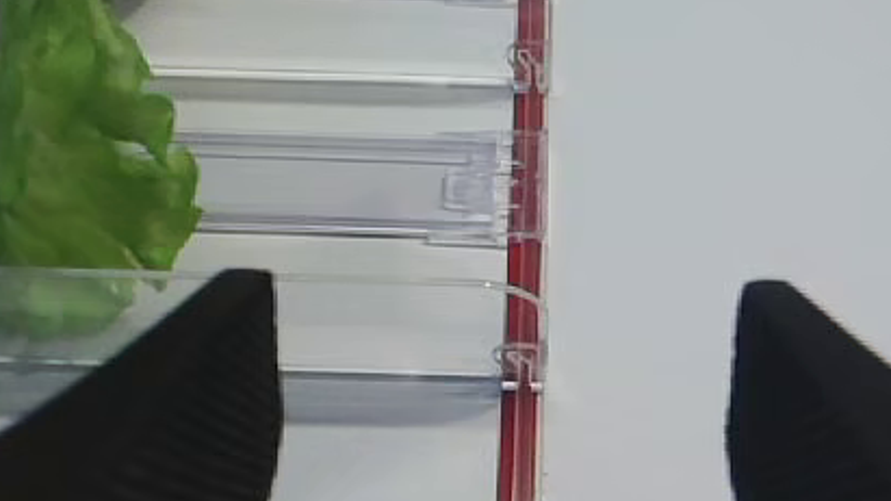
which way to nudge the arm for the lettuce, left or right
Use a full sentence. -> Relative to the gripper, the lettuce is on the left.
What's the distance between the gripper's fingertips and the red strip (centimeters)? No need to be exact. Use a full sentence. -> The distance separating the red strip from the fingertips is 23cm.
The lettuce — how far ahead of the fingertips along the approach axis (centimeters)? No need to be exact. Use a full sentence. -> Depth-wise, along the approach, the lettuce lies in front of the fingers by 15cm.
